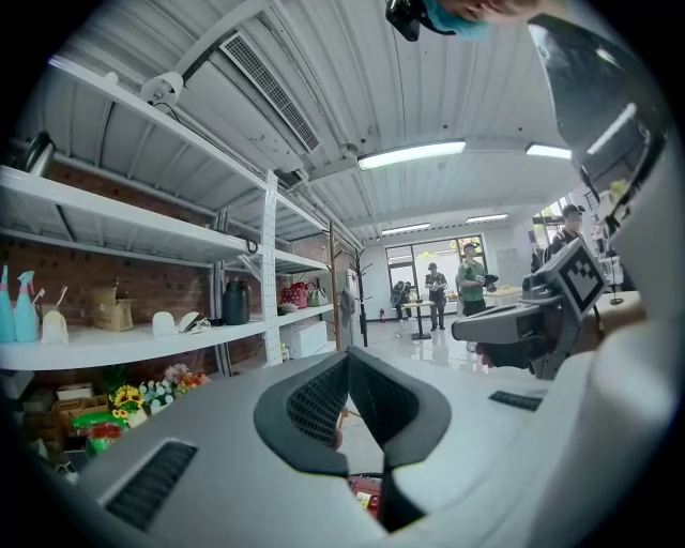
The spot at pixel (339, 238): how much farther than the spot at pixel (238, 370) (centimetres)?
303.7
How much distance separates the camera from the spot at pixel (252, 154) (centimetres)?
124.1
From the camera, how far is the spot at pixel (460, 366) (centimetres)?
170.1
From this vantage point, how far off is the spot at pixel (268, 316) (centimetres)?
82.4
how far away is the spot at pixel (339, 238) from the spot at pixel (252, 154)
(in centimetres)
291.0
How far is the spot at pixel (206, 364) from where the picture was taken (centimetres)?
88.9
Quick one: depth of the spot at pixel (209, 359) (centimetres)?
92.4
